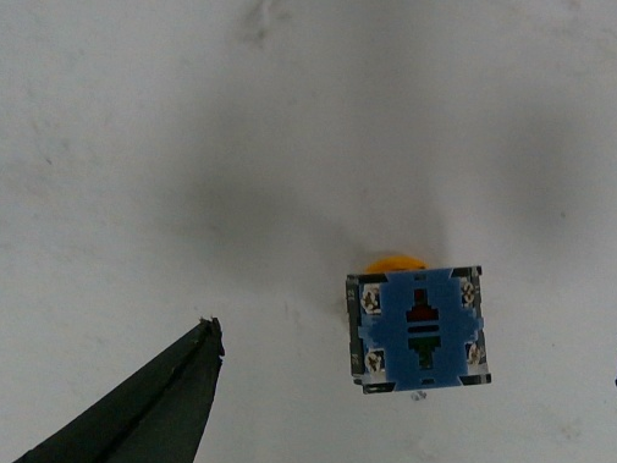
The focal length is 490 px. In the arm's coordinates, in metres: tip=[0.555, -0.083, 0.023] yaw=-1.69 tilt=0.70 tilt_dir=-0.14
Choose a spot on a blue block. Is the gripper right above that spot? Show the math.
Blue block: pixel (418, 329)
Where the gripper would land: (402, 322)
Offset right in the picture ≈ 0.004 m
Offset up in the picture ≈ -0.002 m
Picture right, in the arm's axes = (cos(yaw), sin(yaw)) = (cos(-1.69), sin(-1.69)) = (-0.119, -0.993)
Picture up, in the arm's axes = (-sin(yaw), cos(yaw)) = (0.993, -0.119)
Move = offset right · picture right + offset up · picture up = 0.004 · (-0.119, -0.993) + (-0.002) · (0.993, -0.119) = (-0.002, -0.004) m
New position = tip + move = (0.555, -0.083) + (-0.002, -0.004) = (0.553, -0.087) m
Length of the move = √((-0.002)² + (-0.004)²) = 0.004 m
Lined up (within 0.02 m)? 0.004 < 0.02, so yes
